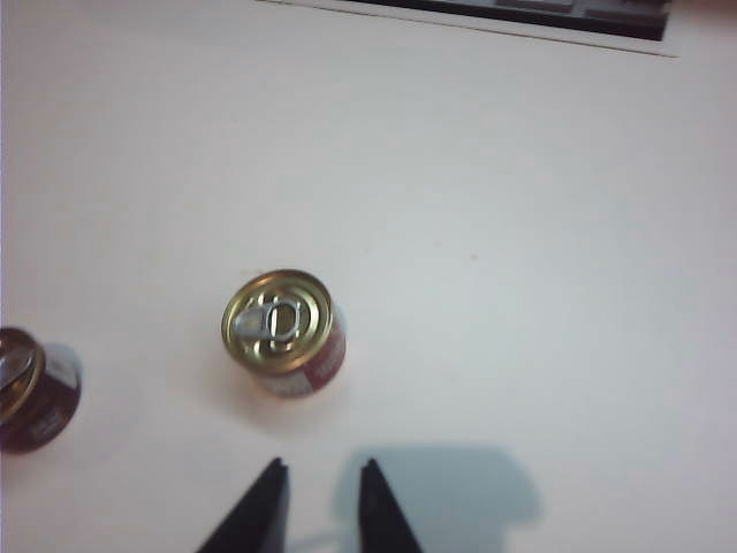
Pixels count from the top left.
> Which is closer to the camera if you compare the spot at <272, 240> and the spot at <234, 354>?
spot at <234, 354>
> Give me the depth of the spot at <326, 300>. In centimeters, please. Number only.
25.1
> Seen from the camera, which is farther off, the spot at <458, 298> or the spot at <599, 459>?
spot at <458, 298>
